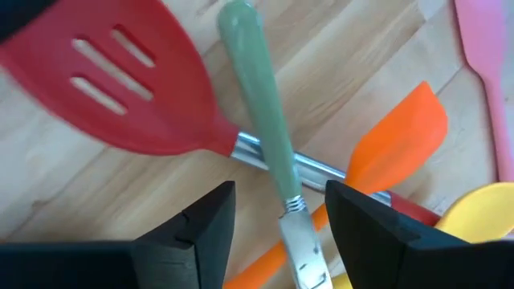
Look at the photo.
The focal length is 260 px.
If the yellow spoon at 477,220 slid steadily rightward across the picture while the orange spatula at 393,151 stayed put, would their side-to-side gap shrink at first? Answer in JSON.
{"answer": "no"}

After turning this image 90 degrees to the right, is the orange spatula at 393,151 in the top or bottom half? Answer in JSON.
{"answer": "bottom"}

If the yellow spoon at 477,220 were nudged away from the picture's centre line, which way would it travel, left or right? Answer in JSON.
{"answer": "right"}

